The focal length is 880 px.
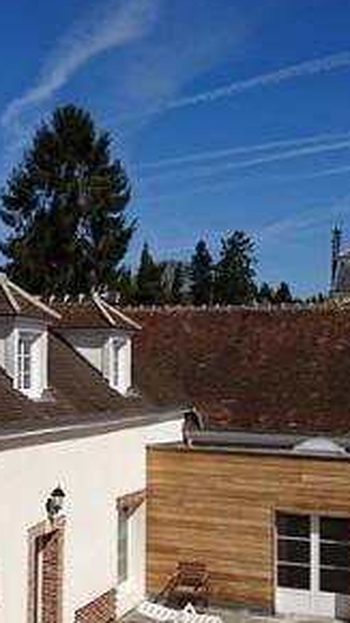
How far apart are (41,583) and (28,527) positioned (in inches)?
58.7

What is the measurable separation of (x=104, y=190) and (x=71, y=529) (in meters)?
29.6

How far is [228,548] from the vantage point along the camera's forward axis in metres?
17.1

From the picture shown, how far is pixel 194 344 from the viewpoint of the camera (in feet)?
76.2

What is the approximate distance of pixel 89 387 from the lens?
1664 centimetres

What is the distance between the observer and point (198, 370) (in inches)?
879

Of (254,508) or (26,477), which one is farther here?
(254,508)

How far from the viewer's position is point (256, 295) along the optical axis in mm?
70104

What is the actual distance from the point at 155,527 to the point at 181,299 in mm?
36619

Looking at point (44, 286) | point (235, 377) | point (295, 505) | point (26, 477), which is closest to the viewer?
point (26, 477)

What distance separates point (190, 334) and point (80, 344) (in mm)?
5910

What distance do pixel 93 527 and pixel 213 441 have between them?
5.67 meters

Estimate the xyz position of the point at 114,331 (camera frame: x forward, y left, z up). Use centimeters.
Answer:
(1817, 125, -44)

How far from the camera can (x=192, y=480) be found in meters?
17.5

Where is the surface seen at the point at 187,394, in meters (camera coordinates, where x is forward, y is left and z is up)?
(21.57, -0.31, -2.05)

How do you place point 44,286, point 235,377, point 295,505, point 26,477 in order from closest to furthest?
point 26,477 → point 295,505 → point 235,377 → point 44,286

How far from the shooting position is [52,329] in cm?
1820

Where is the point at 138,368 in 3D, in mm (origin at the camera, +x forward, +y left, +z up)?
(20646, 867, -1359)

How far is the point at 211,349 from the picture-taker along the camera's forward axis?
75.2ft

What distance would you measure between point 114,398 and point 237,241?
52.2 m

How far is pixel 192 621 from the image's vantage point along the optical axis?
14.9 meters
